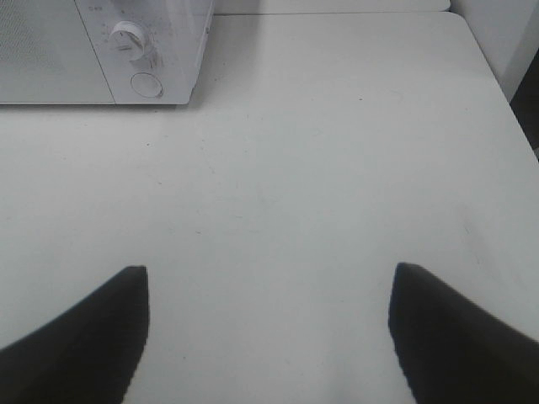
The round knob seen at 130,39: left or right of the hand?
Left
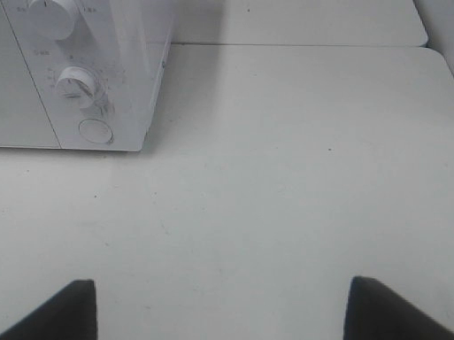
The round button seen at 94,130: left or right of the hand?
Left
